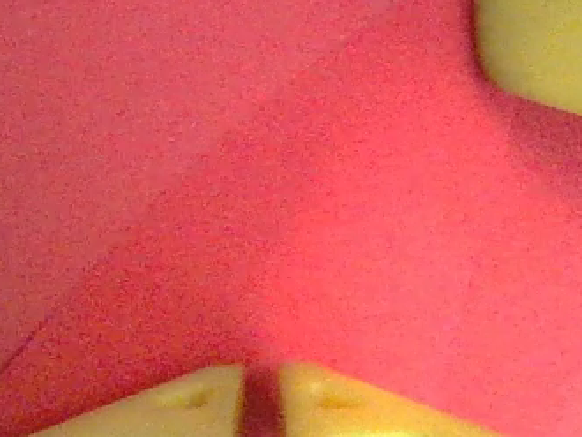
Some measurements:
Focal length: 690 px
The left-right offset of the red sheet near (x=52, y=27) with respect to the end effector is 0.02 m to the left.
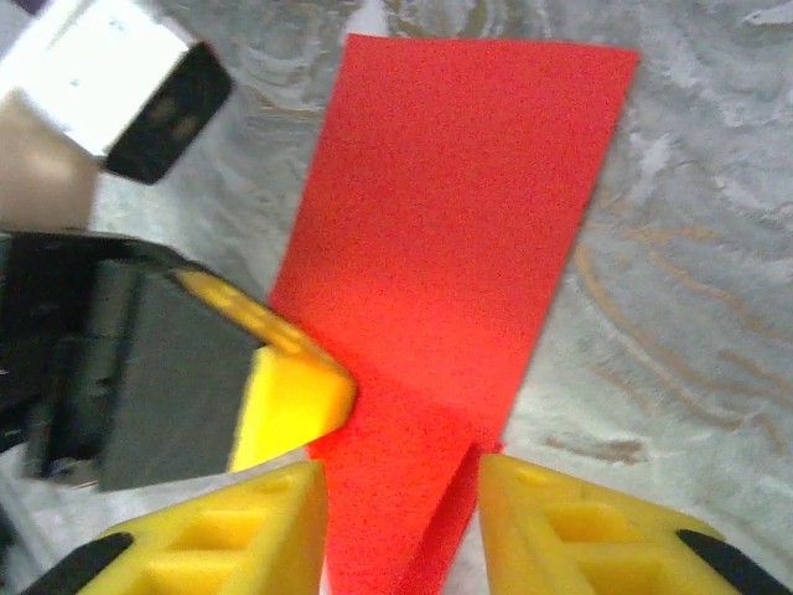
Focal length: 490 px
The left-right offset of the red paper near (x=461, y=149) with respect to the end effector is 0.02 m to the right.
